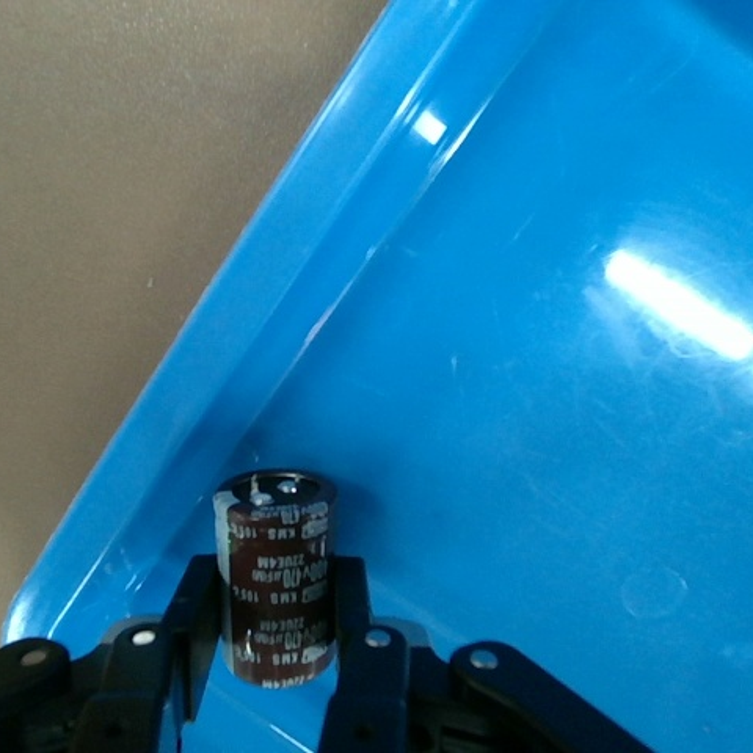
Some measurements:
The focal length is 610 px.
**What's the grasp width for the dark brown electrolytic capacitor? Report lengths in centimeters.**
2.5

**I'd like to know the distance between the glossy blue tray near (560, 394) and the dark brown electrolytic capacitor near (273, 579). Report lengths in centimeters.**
8.1

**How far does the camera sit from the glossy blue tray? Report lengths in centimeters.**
14.7

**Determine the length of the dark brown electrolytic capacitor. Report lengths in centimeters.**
5.1

